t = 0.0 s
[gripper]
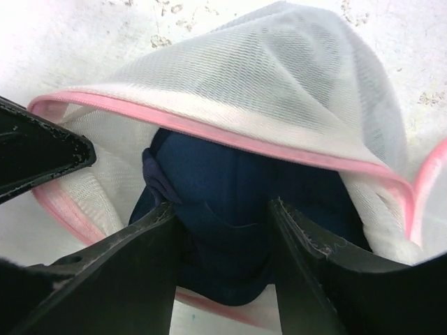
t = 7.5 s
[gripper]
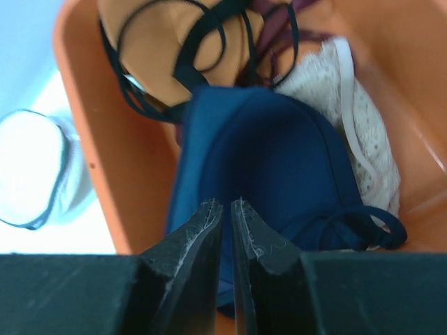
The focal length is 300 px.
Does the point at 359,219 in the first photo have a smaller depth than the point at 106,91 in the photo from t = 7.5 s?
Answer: yes
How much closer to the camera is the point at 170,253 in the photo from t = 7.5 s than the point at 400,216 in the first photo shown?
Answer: 2.3 in
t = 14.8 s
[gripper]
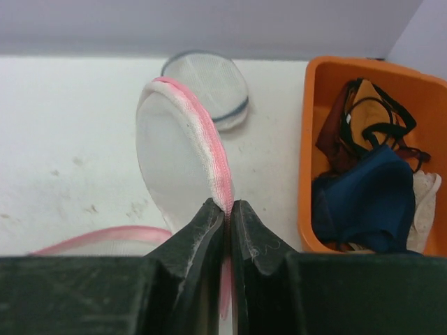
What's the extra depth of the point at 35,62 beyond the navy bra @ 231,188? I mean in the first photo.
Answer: about 3.9 in
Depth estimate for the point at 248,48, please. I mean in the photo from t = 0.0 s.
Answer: about 5.0 in
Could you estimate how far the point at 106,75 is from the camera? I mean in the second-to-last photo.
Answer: about 13.1 in
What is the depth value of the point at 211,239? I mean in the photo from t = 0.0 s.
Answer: about 5.3 in
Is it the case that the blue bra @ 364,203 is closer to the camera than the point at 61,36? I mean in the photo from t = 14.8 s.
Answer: yes
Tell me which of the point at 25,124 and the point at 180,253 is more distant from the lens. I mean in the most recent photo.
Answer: the point at 25,124
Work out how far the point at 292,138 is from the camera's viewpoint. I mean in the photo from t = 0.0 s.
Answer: about 4.6 in
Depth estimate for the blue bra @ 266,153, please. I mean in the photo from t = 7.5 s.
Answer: about 8.3 in
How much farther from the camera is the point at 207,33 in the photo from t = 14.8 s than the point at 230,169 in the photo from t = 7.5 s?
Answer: 18.1 in
